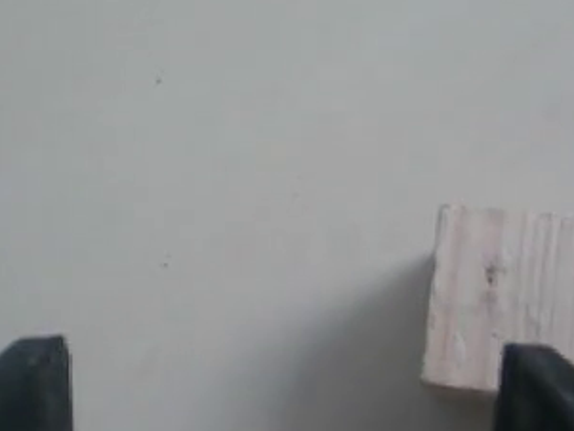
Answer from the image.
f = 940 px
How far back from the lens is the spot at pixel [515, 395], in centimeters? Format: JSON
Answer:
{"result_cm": 11.1}
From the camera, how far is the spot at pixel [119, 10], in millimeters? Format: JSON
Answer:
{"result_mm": 360}
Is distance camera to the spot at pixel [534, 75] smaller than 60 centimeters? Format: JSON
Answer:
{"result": true}
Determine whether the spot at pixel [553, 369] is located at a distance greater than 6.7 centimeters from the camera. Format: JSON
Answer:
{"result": true}
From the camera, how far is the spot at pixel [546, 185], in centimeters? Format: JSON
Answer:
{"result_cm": 30.7}
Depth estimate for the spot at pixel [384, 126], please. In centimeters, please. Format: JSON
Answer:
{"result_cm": 32.5}
